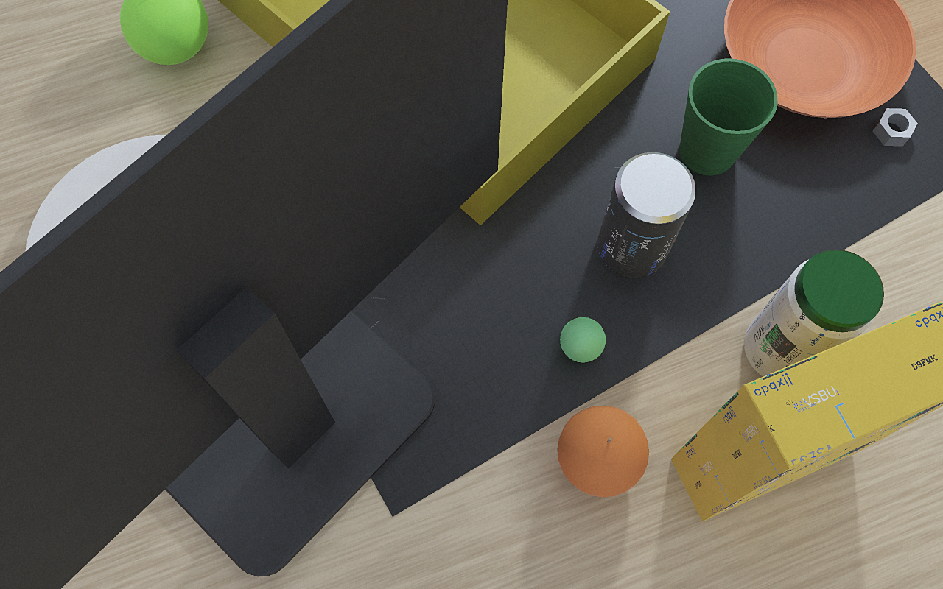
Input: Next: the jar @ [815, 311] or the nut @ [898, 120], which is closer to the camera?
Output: jar
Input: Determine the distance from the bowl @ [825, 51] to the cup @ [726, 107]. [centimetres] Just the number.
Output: 15
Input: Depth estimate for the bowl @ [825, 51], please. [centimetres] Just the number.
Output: 96
